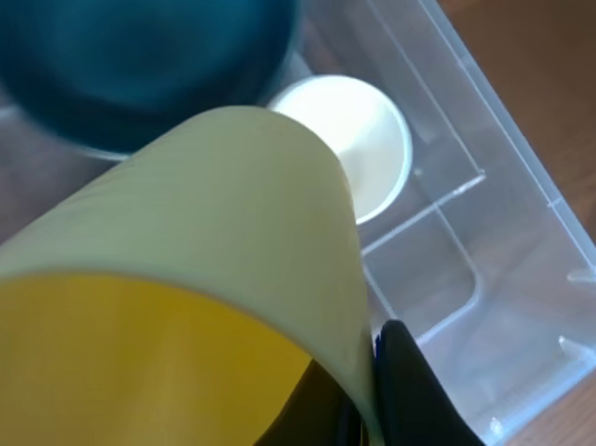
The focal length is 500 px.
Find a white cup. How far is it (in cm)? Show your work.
Position in the image: (342, 107)
Edges: (310, 77), (398, 192)
Size in the image = sqrt((398 - 310)^2 + (192 - 77)^2) = 145 px
Real size ≈ 7.2 cm
Depth = focal length * real size / size in the image = 500 * 7.2 / 145 = 24.8 cm
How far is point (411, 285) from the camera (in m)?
0.36
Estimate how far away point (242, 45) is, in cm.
33.2
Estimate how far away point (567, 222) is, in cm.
24.3
